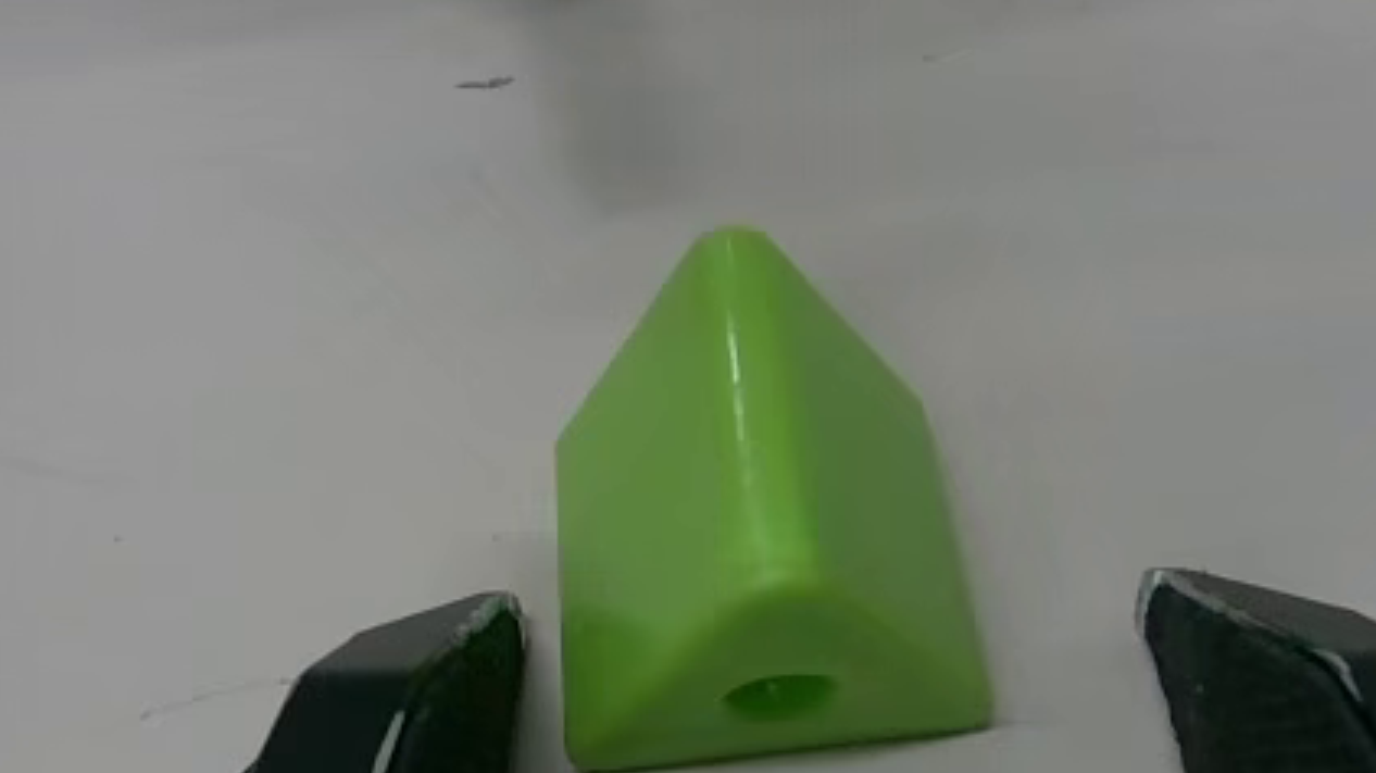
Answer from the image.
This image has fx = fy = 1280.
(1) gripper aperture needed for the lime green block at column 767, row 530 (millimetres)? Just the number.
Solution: 32
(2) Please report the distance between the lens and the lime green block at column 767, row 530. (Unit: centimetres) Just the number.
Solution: 8.1
